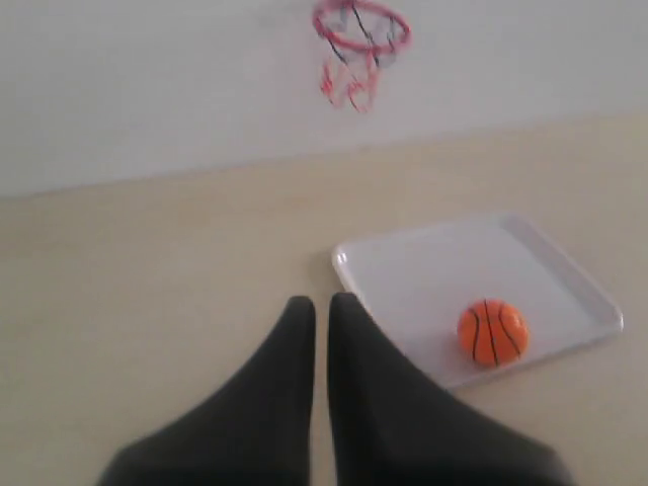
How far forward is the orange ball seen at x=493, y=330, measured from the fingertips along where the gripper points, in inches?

That'd be 10.7 inches.

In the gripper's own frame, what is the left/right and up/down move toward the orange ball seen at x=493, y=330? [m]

It's 0.146 meters to the right and 0.169 meters down in the gripper's frame.

